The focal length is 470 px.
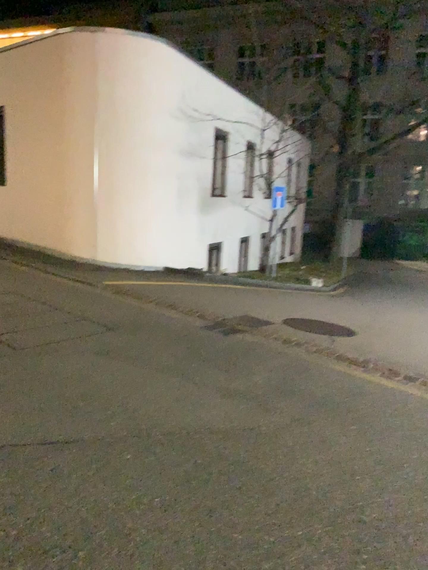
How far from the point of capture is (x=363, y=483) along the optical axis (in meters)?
2.85

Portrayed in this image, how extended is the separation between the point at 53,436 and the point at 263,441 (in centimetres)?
138

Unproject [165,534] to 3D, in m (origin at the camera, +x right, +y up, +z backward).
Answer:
(-0.23, -1.22, -2.25)

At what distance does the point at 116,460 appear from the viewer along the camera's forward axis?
2816 mm

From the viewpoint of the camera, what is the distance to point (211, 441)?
317cm

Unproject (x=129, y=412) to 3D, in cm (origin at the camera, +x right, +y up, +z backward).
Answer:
(-61, -97, -346)

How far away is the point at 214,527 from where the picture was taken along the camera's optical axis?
2.33 meters

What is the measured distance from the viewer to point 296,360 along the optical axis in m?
4.92

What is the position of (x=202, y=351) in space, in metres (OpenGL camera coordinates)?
(-0.11, -0.76, -4.93)

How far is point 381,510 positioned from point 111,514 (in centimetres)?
146

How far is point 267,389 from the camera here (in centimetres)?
411

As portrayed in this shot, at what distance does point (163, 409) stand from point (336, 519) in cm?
150

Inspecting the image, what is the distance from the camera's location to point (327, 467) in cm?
297

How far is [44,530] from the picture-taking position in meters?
2.21

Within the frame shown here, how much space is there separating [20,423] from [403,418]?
9.45 ft

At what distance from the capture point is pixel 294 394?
4066mm
